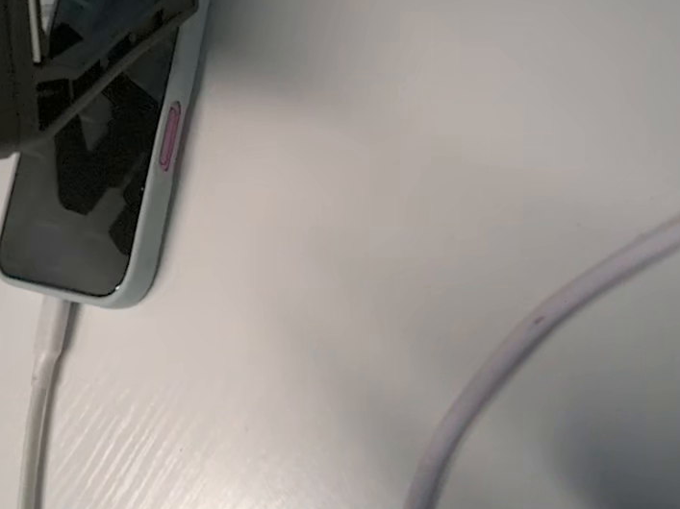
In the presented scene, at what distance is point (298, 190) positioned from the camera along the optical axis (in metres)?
0.179

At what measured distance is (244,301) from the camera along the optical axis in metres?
0.178

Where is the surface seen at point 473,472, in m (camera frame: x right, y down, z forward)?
(0.024, 0.040, 0.146)

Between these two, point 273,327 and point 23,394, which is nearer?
point 273,327

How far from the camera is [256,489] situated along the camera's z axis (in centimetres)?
16.4

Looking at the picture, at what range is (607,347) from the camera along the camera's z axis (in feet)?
0.467

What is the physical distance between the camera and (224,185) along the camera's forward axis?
191 millimetres

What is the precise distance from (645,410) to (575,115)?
0.056 meters

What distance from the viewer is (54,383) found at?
0.202m

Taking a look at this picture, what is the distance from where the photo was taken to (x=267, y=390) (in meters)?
0.169

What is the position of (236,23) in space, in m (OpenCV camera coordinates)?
(-0.034, -0.070, 0.206)

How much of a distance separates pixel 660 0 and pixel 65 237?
0.545 feet

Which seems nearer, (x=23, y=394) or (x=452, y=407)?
(x=452, y=407)

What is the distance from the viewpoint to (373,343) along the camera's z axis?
16.1cm

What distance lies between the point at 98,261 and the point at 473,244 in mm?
107

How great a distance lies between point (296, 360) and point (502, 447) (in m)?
0.048

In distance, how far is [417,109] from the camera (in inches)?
6.71

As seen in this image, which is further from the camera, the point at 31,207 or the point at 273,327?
the point at 31,207

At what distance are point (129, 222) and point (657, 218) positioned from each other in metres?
0.129

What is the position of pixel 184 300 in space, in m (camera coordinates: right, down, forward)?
(-0.046, 0.013, 0.187)

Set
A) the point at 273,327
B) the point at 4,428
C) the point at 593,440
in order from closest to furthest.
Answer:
1. the point at 593,440
2. the point at 273,327
3. the point at 4,428

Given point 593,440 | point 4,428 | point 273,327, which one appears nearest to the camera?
point 593,440

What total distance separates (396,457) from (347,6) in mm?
112
